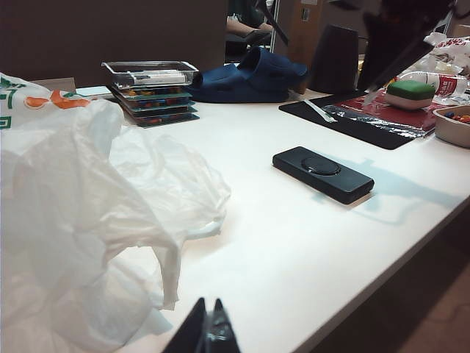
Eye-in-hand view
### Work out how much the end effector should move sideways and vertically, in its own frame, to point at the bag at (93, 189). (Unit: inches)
left: 3.2 in, down: 1.0 in

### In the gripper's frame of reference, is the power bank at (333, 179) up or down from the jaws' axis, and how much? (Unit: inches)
down: 5.8 in

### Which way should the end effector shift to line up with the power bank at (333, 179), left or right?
right

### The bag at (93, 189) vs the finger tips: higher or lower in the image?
higher

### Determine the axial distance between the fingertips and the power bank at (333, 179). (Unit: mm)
339 mm

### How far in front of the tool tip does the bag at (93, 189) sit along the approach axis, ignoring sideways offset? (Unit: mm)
108 mm

